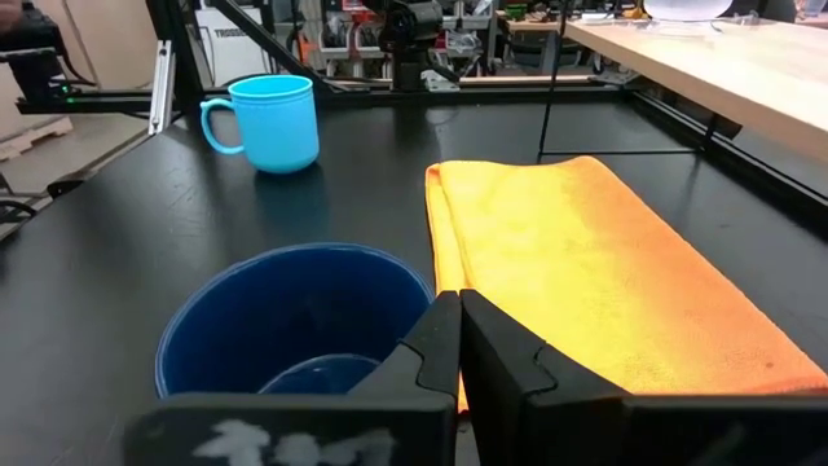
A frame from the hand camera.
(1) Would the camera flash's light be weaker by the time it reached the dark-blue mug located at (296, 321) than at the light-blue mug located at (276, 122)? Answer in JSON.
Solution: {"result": "no"}
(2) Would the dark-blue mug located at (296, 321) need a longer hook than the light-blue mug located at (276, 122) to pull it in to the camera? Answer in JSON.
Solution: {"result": "no"}
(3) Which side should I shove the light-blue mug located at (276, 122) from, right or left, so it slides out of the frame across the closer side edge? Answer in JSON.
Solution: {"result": "right"}
